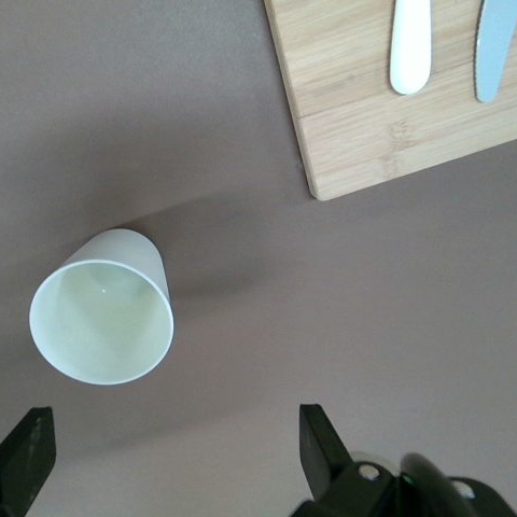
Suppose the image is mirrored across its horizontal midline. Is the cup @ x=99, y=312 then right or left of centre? Left.
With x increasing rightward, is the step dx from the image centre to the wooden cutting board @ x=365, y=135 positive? Yes.
